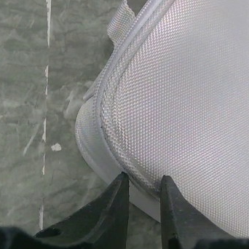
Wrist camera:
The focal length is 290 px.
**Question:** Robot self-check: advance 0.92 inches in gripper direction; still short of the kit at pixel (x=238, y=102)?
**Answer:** Yes.

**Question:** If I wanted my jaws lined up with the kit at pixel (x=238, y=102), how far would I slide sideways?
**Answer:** Right: 2.2 inches.

